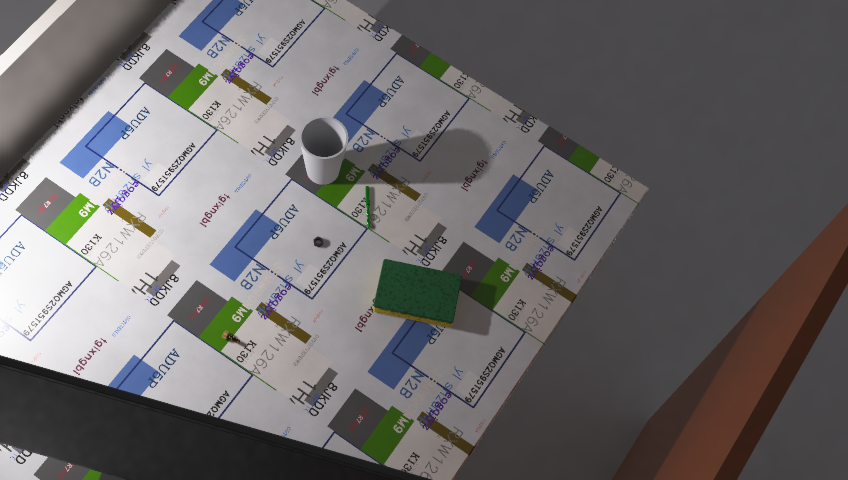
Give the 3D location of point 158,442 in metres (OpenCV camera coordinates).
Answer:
(-0.264, 0.201, 1.222)

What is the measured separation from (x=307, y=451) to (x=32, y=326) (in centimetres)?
70.9

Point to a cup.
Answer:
(323, 143)

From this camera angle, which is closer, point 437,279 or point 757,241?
point 437,279

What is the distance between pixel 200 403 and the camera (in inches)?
64.65

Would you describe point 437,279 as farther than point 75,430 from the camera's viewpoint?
Yes

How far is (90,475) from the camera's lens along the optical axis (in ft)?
5.218

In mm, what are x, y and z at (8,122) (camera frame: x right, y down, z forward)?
(-582, -165, 1722)

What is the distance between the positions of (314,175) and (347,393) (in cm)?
32.1

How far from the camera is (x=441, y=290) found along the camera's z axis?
1713 mm

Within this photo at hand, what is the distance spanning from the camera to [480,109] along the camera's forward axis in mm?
1867

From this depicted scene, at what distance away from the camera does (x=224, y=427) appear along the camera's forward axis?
43.49 inches

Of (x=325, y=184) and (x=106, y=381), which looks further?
(x=325, y=184)

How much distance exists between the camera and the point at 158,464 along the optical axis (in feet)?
4.318

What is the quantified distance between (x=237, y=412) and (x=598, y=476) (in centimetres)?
106.7

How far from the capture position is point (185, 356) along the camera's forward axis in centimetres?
166.7

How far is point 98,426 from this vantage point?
1.229 meters

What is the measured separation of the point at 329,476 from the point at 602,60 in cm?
192.6
